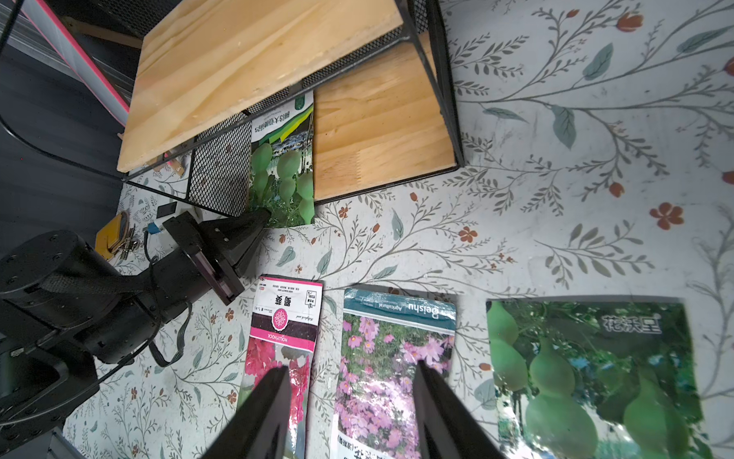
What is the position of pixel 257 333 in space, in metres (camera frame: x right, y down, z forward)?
(-0.140, 0.123, 0.343)

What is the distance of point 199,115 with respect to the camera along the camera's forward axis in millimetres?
194

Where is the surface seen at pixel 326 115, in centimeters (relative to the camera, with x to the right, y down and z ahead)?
(-5.4, -13.7, 34.9)

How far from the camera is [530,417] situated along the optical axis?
211 mm

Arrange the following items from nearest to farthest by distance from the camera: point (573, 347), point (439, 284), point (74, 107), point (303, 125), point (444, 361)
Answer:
point (573, 347)
point (444, 361)
point (439, 284)
point (303, 125)
point (74, 107)

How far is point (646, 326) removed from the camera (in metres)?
0.19

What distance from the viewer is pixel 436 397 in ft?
0.27

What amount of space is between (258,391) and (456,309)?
203 mm

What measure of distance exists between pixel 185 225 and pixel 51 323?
122mm

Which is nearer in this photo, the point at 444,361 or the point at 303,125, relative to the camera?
the point at 444,361

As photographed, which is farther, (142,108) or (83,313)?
(142,108)

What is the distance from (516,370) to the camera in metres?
0.22

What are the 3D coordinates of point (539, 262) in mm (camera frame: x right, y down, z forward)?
(138, 25, 228)

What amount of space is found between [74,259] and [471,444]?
297 millimetres

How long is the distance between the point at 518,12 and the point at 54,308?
0.48m

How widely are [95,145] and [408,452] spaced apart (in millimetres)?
873

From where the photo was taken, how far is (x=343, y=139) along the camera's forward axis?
0.33m

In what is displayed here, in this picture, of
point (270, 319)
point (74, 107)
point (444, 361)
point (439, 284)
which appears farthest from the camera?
point (74, 107)

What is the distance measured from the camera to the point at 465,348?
9.51 inches

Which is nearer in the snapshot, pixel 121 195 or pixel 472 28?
pixel 472 28

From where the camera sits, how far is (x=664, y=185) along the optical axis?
20.3cm

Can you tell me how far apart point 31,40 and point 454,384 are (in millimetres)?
952

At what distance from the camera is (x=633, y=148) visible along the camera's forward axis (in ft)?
0.70
